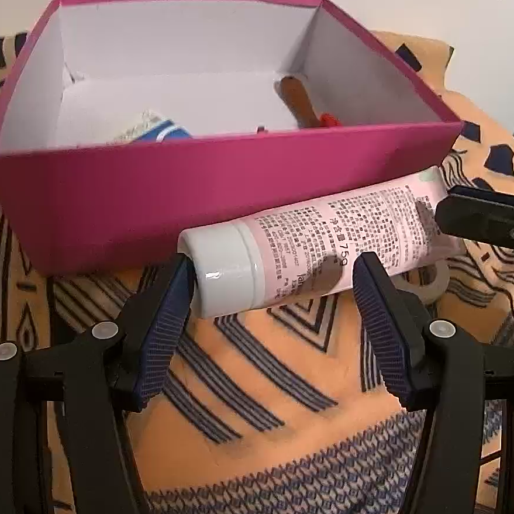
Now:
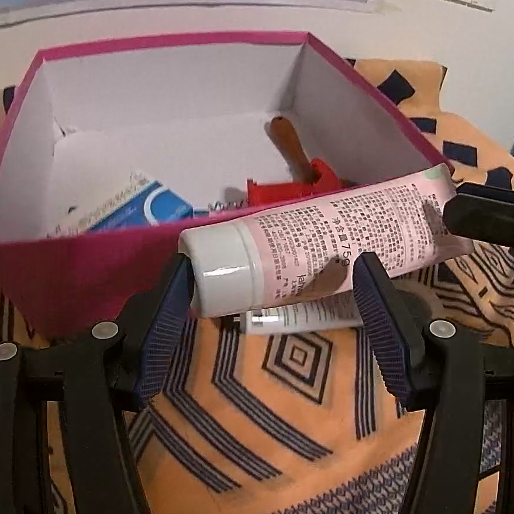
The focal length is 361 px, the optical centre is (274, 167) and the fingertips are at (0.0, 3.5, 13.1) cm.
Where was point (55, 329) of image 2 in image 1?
[56, 262]
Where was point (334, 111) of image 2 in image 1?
[345, 72]
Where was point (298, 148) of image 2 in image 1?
[307, 106]
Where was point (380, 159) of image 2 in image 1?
[390, 116]
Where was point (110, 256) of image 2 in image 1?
[124, 173]
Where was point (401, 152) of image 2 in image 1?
[412, 110]
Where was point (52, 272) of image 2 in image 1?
[58, 192]
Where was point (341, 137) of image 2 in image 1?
[351, 96]
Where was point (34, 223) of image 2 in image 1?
[43, 147]
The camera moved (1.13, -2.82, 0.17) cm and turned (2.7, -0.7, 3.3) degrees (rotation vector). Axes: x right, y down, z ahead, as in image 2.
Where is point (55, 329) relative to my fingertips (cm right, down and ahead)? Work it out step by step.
In image 1: (56, 262)
Lens distortion: too large to triangulate
Depth by eye ≈ 18.2 cm
Right of the camera ≈ -14.0 cm
Down from the camera ≈ 10.3 cm
Offset = (right, down, depth) − fingertips = (-14.0, 10.3, 18.2) − (0.0, 3.5, 13.1) = (-14.0, 6.8, 5.1) cm
If I closed now, would that point be between the fingertips? no
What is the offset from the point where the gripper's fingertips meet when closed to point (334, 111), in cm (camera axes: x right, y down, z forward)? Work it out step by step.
In image 1: (345, 72)
Lens distortion: too large to triangulate
Depth by eye ≈ 35.8 cm
Right of the camera ≈ 6.0 cm
Down from the camera ≈ -5.7 cm
Offset = (right, down, depth) − fingertips = (6.0, -5.7, 35.8) − (0.0, 3.5, 13.1) = (6.0, -9.2, 22.7) cm
If I closed now, would that point be between the fingertips? no
